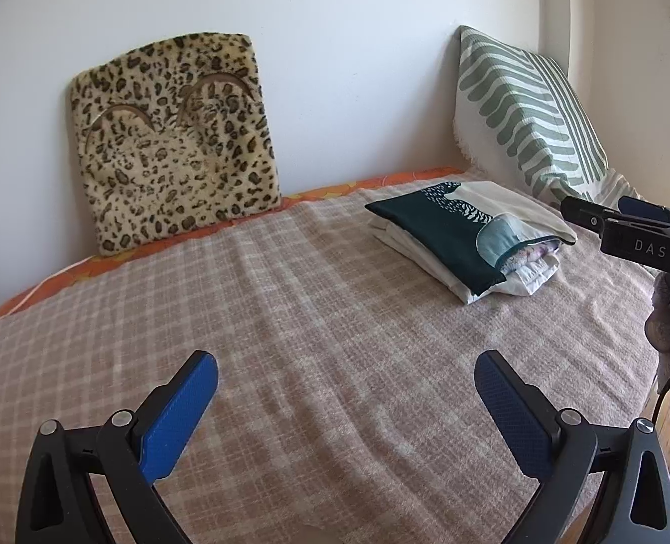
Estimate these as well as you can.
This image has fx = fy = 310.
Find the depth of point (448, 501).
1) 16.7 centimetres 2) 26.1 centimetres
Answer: 1) 16.7 centimetres
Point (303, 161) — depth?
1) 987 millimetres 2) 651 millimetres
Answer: 2) 651 millimetres
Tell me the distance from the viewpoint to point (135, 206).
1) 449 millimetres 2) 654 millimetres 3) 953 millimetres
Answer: 1) 449 millimetres
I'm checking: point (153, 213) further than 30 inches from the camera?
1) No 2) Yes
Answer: 1) No
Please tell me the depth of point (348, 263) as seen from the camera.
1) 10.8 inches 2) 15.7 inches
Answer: 2) 15.7 inches
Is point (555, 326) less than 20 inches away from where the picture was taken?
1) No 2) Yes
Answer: 2) Yes
